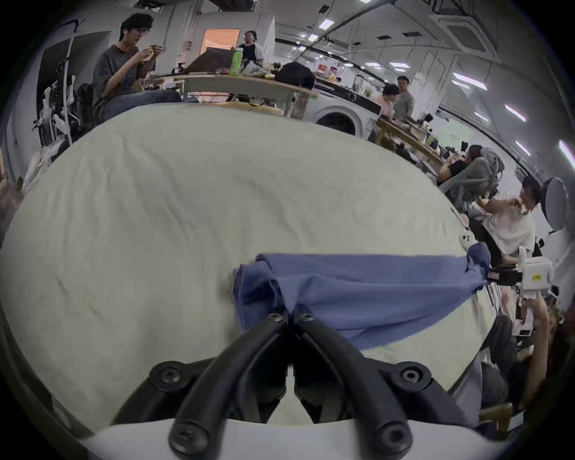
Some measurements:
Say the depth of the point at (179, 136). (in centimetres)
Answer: 33.4 centimetres
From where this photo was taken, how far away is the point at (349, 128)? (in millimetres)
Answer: 1168 millimetres
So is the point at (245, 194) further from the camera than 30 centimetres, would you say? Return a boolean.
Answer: false
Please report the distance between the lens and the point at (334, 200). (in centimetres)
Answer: 30.9 centimetres
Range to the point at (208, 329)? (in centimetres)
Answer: 12.7 centimetres
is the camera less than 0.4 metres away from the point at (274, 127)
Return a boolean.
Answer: false
